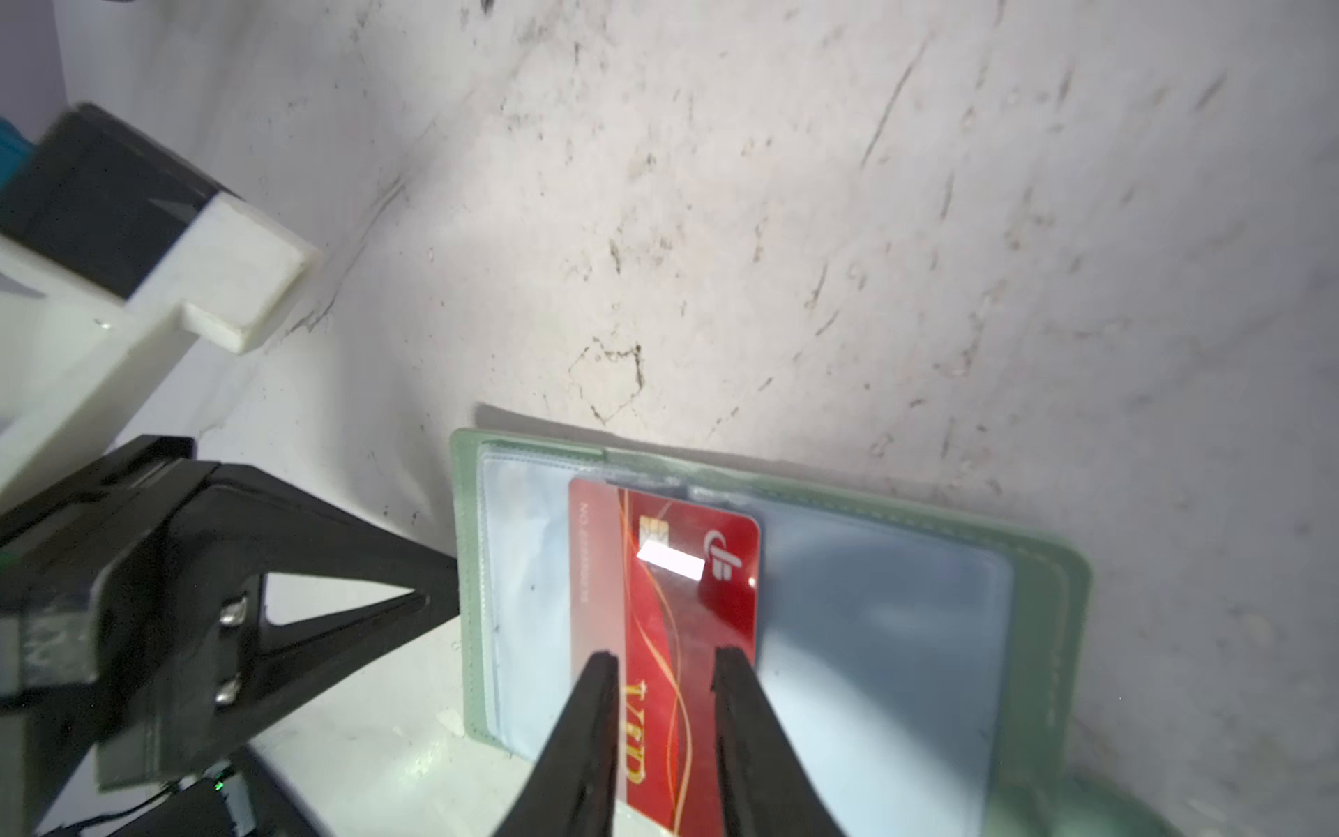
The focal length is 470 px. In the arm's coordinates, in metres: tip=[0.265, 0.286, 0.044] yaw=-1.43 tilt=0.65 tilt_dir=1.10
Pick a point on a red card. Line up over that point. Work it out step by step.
Red card: pixel (674, 593)
Where the gripper would land: (720, 617)
Error right in the image ≈ -0.014 m
Error up in the image ≈ 0.003 m
Image right, in the arm's axes = (cos(yaw), sin(yaw)) = (cos(-1.43), sin(-1.43)) = (0.140, -0.990)
Image up, in the arm's axes = (-sin(yaw), cos(yaw)) = (0.990, 0.140)
Move = error right × image right + error up × image up = -0.014 × (0.140, -0.990) + 0.003 × (0.990, 0.140) = (0.001, 0.014) m
Target = tip + move = (0.265, 0.286) + (0.001, 0.014) = (0.266, 0.300) m
Distance to move = √(0.001² + 0.014²) = 0.014 m
Already lined up (within 0.02 m)? 0.014 < 0.02, so yes
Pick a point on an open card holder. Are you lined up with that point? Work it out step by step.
Open card holder: pixel (468, 579)
Where the gripper would land: (720, 617)
Error right in the image ≈ -0.091 m
Error up in the image ≈ -0.010 m (measured in the arm's xy plane; from this camera angle, the point appears above the landing spot)
Image right, in the arm's axes = (cos(yaw), sin(yaw)) = (cos(-1.43), sin(-1.43)) = (0.140, -0.990)
Image up, in the arm's axes = (-sin(yaw), cos(yaw)) = (0.990, 0.140)
Move = error right × image right + error up × image up = -0.091 × (0.140, -0.990) + (-0.010) × (0.990, 0.140) = (-0.023, 0.089) m
Target = tip + move = (0.265, 0.286) + (-0.023, 0.089) = (0.242, 0.375) m
Distance to move = √((-0.023)² + 0.089²) = 0.092 m
Lined up (within 0.02 m)? 0.092 ≥ 0.02, so no
